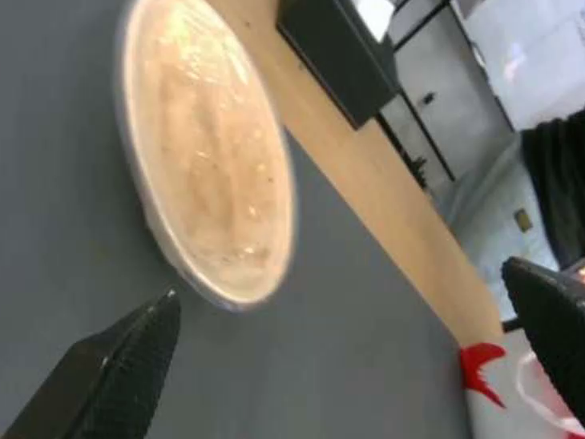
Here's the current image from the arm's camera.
Point to a bowl. Answer in JSON.
Answer:
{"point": [203, 142]}
distance from camera to the spot at (548, 225) in metres? Answer in JSON.
Answer:
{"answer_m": 1.076}
How much distance separates the camera from the spot at (256, 418) in metres? Answer in JSON.
Answer:
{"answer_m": 0.305}
